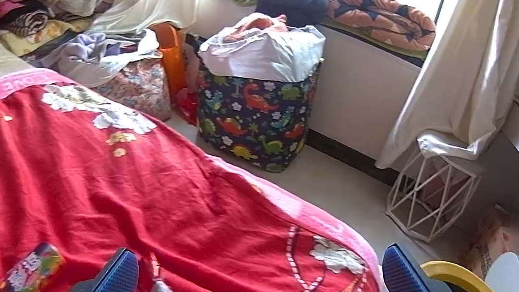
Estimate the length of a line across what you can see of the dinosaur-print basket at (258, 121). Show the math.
True size ≈ 49.7 cm
Opposite edges: (197, 117), (308, 117)
Apparent size = 308 - 197 = 111 px
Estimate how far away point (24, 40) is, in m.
1.024
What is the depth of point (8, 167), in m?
0.296
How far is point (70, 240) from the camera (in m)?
0.254
